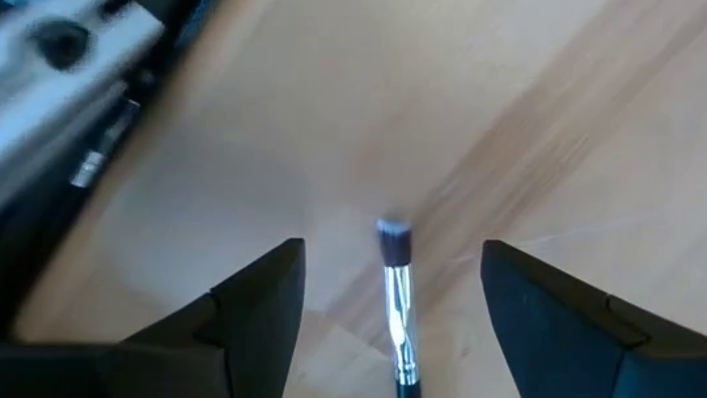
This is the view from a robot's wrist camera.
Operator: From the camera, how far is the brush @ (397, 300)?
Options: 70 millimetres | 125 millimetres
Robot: 125 millimetres
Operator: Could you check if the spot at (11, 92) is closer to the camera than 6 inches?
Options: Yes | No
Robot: Yes
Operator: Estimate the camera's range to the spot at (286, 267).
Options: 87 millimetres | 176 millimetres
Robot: 87 millimetres
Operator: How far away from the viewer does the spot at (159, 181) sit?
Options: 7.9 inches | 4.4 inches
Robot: 4.4 inches
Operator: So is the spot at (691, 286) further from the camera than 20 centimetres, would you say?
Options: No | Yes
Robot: No
